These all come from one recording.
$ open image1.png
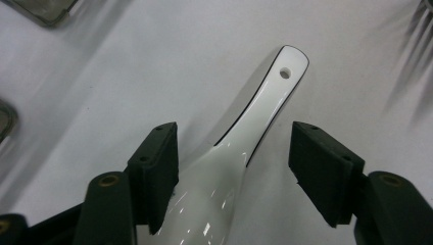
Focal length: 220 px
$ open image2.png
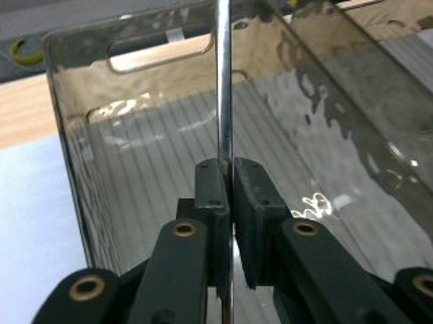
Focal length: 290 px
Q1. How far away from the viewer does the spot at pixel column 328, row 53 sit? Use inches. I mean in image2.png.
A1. 9.2 inches

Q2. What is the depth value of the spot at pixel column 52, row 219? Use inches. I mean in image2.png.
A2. 7.7 inches

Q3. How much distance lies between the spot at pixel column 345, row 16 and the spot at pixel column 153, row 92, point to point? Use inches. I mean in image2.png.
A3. 6.2 inches

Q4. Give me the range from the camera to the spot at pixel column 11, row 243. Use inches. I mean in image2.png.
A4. 7.3 inches

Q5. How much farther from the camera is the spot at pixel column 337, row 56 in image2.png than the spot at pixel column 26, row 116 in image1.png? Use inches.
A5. 4.3 inches

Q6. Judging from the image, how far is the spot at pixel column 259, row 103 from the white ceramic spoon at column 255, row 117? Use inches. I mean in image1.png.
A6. 0.3 inches

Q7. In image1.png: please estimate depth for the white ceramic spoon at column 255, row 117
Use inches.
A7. 4.7 inches

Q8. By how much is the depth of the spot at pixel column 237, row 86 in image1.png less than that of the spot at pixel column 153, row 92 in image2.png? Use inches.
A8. 5.3 inches

